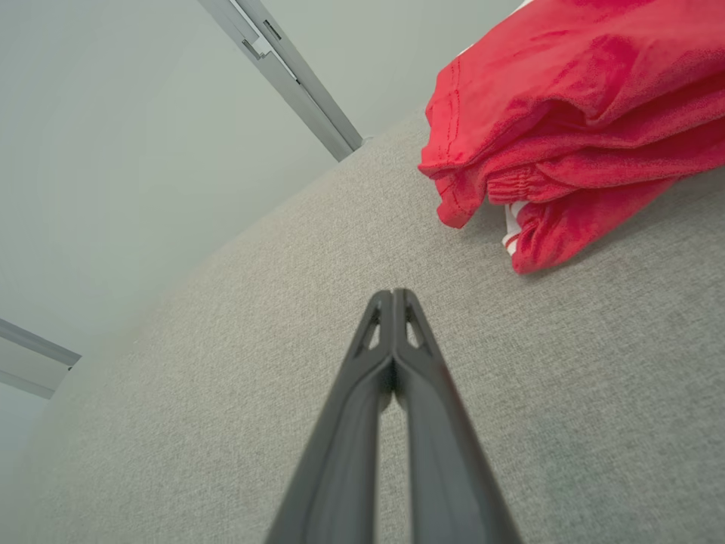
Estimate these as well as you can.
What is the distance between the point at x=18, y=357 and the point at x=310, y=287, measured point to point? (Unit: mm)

1083 millimetres

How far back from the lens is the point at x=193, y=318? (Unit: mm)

383 millimetres

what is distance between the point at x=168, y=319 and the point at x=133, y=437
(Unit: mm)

144 millimetres

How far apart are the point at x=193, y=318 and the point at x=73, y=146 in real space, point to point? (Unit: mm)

545 millimetres

